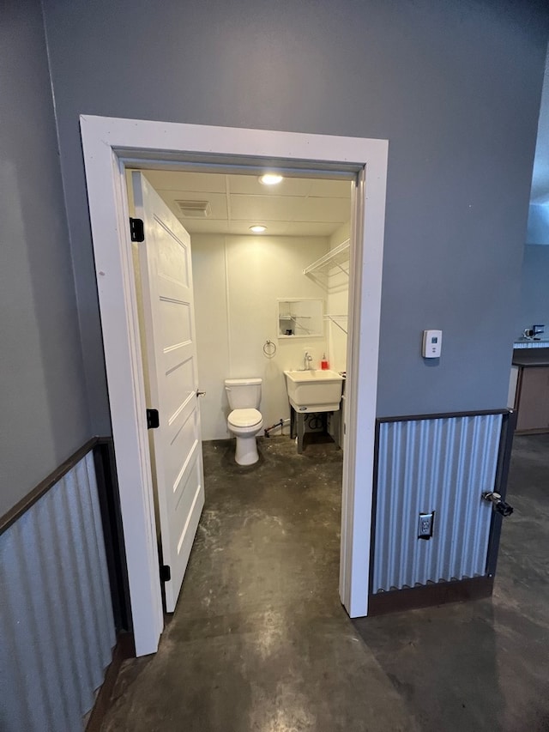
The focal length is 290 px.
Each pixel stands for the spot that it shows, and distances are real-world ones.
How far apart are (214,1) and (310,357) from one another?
2.77 m

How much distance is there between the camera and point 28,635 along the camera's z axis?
28.8 inches

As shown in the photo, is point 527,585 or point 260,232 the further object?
point 260,232

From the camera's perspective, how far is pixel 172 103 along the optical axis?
0.96 meters

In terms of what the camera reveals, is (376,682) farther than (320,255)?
No

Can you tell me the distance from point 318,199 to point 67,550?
96.4 inches

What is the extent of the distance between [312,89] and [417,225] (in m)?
0.61

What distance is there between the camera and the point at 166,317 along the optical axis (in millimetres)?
1383

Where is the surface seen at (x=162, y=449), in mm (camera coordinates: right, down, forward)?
(-488, 363, 1271)

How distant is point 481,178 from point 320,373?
2.20 meters

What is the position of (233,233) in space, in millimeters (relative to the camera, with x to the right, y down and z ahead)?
(-432, -1399, 3088)

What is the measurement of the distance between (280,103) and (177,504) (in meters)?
1.77

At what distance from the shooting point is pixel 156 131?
953 millimetres

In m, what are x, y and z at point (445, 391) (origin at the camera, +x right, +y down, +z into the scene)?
(0.76, 0.11, 1.30)

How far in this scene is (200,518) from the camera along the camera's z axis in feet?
6.86

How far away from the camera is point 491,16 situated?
1070 mm

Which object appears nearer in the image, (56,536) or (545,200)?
(56,536)

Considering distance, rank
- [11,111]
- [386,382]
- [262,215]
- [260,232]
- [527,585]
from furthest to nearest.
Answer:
[260,232] → [262,215] → [527,585] → [386,382] → [11,111]

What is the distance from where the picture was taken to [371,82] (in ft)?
3.43

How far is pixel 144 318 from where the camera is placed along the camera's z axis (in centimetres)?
119

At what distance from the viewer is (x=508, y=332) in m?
1.29

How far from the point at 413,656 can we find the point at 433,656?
0.08 metres

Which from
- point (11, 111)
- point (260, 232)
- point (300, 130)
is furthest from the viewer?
point (260, 232)
